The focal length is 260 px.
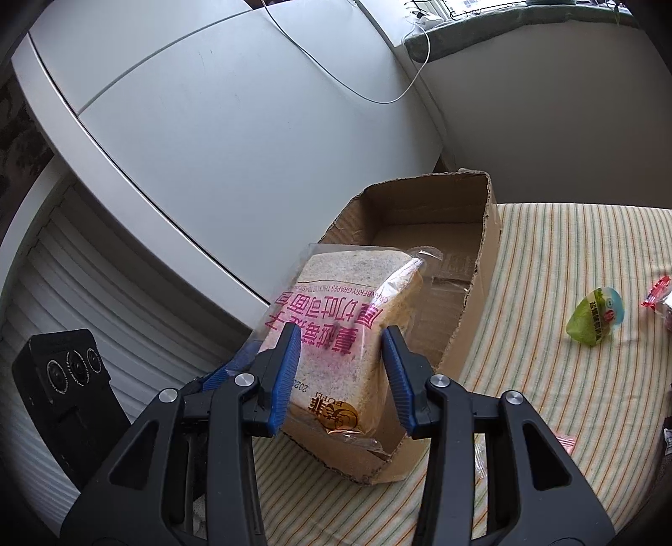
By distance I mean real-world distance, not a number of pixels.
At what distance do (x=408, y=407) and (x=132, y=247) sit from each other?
0.403 metres

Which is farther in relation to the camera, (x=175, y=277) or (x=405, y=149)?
(x=405, y=149)

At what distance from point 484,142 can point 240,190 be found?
614mm

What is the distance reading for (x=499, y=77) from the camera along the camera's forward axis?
1.240ft

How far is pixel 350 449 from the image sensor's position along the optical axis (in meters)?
0.129

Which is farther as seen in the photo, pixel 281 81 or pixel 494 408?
pixel 281 81

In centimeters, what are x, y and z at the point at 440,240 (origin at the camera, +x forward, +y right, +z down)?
(26.3, 11.1, -2.6)

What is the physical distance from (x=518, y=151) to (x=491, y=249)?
54.0 cm

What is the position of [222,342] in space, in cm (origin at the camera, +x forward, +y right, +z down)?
(41.4, -20.3, 13.6)

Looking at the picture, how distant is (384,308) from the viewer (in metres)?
0.122

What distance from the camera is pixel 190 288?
0.257 meters

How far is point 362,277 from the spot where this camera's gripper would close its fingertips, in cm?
3.4

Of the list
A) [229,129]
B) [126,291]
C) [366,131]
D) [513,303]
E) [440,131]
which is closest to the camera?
[513,303]

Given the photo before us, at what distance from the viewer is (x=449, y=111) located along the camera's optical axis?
53.9 centimetres

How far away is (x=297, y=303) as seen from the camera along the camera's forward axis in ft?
0.487

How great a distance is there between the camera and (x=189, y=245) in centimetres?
25.1

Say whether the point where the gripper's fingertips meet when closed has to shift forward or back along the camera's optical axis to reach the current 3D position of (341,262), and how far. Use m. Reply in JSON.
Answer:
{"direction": "forward", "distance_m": 0.026}

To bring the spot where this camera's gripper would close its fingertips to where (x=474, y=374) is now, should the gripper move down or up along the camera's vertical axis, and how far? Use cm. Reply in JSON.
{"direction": "down", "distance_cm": 4.5}

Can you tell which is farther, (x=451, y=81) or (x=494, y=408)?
(x=451, y=81)

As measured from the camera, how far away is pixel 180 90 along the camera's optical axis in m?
0.215

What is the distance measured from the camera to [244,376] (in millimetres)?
77

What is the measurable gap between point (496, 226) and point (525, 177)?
0.541m

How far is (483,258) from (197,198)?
0.286 m

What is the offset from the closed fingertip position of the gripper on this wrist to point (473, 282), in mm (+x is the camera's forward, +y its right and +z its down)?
(15, 83, -26)

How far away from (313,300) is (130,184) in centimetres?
23.4

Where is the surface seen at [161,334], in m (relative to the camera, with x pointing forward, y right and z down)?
(0.344, -0.289, 0.113)

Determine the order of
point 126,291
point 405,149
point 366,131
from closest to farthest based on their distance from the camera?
point 126,291
point 366,131
point 405,149
